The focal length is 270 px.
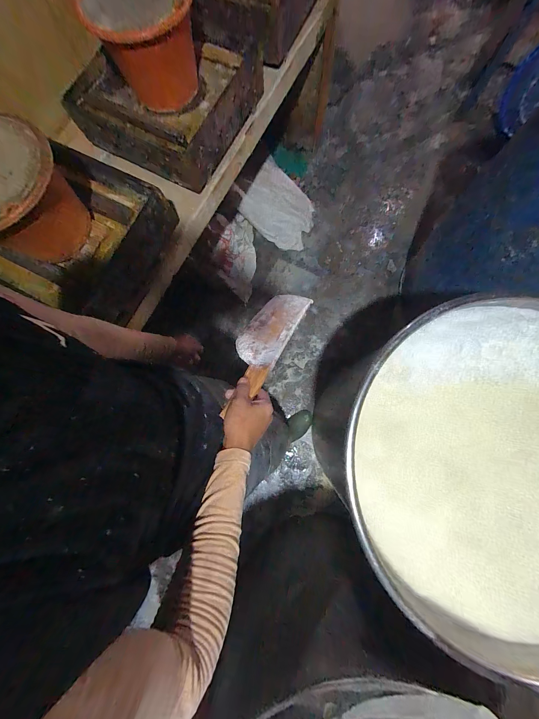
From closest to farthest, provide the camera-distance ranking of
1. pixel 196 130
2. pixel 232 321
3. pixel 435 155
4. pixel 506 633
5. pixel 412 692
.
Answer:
1. pixel 412 692
2. pixel 506 633
3. pixel 196 130
4. pixel 232 321
5. pixel 435 155

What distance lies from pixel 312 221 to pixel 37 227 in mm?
1373

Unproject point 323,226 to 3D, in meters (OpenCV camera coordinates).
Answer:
(0.330, -0.816, 1.647)

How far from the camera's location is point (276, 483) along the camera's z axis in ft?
4.548

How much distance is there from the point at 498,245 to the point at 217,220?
1278mm

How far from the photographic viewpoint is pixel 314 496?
135.1cm

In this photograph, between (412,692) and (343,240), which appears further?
(343,240)

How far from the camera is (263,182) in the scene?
156.8 centimetres

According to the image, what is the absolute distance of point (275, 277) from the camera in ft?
5.362

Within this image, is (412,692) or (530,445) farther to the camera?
(530,445)

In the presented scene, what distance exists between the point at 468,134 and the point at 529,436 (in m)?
1.895

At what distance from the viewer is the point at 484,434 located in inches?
27.58

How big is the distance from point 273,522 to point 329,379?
30.37 inches

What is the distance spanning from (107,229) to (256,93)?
2.282 ft

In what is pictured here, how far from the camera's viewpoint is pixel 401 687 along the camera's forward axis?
51.5cm

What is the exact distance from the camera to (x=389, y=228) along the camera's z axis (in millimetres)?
1615

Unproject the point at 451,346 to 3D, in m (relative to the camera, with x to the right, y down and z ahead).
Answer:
(0.471, -0.035, 0.695)

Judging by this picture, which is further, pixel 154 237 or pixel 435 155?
pixel 435 155

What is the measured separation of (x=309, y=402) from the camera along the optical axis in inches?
56.36

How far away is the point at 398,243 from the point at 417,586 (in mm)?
1614

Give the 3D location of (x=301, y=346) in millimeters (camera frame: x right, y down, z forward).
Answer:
(180, -71, 1516)

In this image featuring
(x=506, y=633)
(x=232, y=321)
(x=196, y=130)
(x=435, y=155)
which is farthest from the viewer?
(x=435, y=155)

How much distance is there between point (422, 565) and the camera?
0.643m
